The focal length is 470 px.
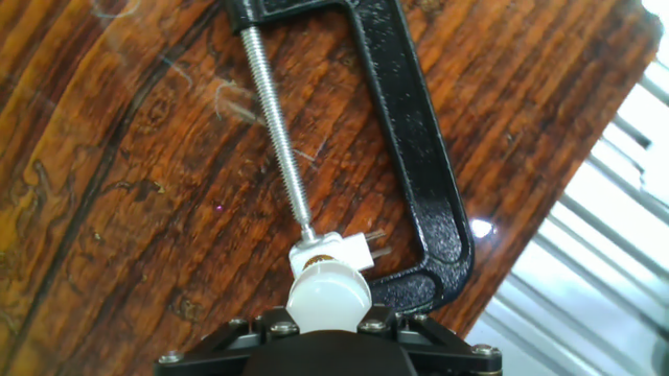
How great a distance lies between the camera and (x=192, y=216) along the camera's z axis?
0.39 meters

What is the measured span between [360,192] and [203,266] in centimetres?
14.3

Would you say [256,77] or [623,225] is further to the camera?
[623,225]

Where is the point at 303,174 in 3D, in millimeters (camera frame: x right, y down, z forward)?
(-28, -7, 391)

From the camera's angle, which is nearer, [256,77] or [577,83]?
[256,77]

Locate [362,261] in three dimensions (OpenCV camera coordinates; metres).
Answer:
(0.019, 0.062, 0.373)

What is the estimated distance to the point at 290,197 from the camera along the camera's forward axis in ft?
1.20

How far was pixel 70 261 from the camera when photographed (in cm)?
38.8

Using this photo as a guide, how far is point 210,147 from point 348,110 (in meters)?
0.12

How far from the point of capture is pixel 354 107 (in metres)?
0.39

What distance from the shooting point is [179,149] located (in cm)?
38.7

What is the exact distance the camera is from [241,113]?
0.39 meters

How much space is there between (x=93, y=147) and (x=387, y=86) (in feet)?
0.80

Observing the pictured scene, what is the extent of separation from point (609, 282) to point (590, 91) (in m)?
0.16

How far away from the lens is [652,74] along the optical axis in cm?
39.5

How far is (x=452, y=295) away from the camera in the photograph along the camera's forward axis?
14.88 inches

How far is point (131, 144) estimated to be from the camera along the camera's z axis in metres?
0.39

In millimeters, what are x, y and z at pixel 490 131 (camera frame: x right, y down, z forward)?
(127, -44, 392)

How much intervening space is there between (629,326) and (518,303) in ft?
0.32

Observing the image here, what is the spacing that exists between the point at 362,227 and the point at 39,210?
0.865 feet
